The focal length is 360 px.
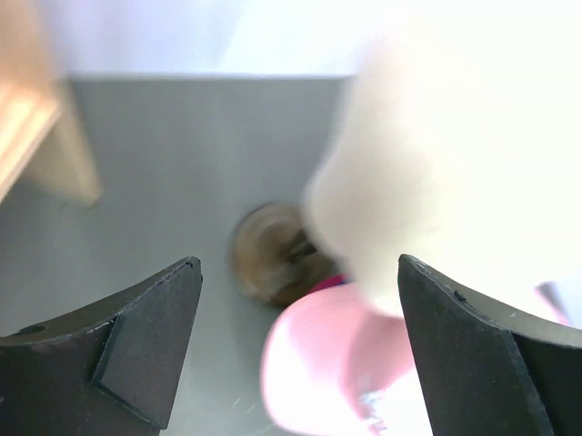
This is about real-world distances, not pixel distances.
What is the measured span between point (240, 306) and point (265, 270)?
6.0 cm

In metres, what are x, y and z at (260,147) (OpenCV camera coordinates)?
(-0.057, -0.115, 0.576)

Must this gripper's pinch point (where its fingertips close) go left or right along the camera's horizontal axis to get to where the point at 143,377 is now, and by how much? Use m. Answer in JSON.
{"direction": "left", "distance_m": 0.042}

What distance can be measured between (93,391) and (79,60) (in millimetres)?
517

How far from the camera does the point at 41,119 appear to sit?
0.877ft

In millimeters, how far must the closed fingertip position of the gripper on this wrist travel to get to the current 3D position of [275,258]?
352

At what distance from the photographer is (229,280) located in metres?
0.488

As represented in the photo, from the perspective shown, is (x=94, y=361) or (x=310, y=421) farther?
(x=310, y=421)

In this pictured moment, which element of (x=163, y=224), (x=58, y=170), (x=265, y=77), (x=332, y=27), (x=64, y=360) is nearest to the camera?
(x=64, y=360)

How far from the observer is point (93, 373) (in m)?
0.074

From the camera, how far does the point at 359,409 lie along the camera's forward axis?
0.297 metres

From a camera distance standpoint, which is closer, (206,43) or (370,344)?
(370,344)

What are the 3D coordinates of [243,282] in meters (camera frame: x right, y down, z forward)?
(-0.072, 0.087, 0.486)

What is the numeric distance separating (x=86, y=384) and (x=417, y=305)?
0.099 meters

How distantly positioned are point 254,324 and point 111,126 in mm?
342

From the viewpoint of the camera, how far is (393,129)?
20.7 centimetres

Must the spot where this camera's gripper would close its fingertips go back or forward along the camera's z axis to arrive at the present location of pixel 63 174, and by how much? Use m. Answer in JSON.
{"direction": "forward", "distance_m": 0.229}

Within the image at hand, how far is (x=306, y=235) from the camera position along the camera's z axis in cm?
50.3

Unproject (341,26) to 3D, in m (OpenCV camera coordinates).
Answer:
(0.071, -0.298, 0.547)

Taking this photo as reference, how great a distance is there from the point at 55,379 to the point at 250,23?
52.0 cm

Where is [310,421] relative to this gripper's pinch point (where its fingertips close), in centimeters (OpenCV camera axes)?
(1.3, 17.3, 18.3)

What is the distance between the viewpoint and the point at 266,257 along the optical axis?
0.496 m

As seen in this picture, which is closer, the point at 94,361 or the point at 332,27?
the point at 94,361

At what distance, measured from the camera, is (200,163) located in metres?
0.529

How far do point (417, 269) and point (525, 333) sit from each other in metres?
0.056

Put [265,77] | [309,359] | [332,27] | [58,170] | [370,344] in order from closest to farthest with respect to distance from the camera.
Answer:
[370,344] < [309,359] < [58,170] < [332,27] < [265,77]

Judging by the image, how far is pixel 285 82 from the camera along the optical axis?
639 mm
